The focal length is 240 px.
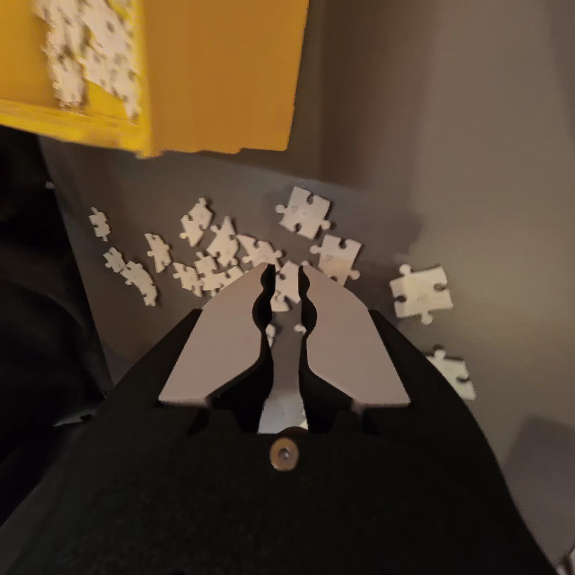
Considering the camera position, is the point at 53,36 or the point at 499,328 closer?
the point at 499,328

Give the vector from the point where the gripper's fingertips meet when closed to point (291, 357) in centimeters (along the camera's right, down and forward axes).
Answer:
(0.4, 7.2, 6.8)

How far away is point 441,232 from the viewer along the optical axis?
13.0cm

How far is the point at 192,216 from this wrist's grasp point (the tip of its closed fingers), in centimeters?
11.8

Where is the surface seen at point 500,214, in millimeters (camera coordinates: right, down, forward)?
(102, -35, 116)

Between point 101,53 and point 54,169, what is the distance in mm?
174

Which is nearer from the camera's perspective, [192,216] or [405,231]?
[405,231]

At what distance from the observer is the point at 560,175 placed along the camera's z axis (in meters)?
0.10

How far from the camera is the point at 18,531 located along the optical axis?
28.5 centimetres

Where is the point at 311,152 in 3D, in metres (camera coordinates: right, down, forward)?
(0.015, -0.082, 0.147)

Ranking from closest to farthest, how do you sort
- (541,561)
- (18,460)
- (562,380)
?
(541,561), (562,380), (18,460)

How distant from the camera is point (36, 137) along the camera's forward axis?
299 mm

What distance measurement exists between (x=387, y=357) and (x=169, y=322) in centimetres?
26.9

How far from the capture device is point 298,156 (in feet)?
0.50

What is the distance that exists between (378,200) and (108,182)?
10.61 inches

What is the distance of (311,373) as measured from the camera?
70 millimetres

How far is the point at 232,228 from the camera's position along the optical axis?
19.1cm

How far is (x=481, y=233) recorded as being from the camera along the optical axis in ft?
0.40

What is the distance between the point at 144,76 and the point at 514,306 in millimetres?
179

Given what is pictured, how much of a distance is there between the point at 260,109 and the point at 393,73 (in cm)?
6.7

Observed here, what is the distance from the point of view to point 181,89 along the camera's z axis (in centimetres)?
7.3

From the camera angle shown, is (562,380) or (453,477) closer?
(453,477)

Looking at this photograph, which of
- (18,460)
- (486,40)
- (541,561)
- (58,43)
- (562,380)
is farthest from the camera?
(18,460)

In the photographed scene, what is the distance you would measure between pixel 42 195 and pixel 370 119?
428 mm

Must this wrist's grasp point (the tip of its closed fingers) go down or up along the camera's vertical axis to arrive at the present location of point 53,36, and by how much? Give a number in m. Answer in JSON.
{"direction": "up", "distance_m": 0.205}

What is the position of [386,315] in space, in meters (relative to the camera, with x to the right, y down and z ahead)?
(0.065, 0.018, 0.158)

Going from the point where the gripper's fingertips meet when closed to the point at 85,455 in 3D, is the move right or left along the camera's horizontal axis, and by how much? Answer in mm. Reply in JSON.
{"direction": "left", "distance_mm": 43}
